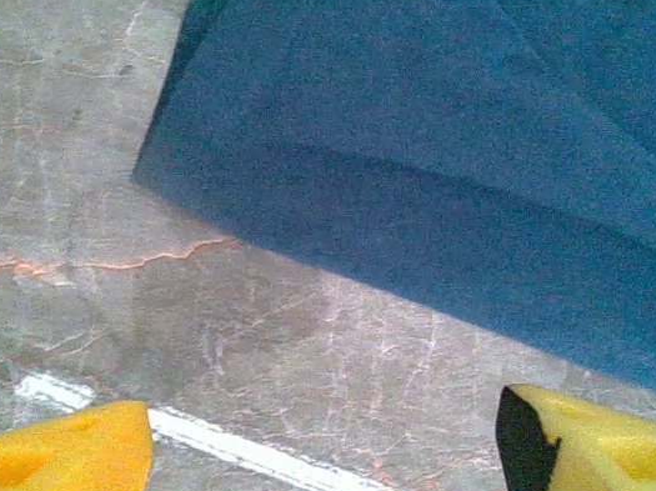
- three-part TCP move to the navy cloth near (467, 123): right 6 centimeters, up 2 centimeters and forward 13 centimeters
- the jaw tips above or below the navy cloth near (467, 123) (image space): below
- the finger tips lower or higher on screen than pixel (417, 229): lower
